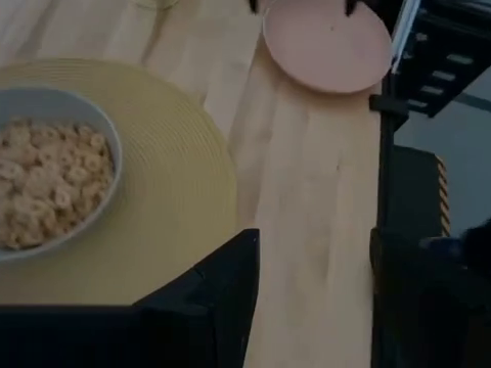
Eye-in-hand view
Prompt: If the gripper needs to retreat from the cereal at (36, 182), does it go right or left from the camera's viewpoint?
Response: Right.

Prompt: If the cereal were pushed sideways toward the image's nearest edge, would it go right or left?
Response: Left.

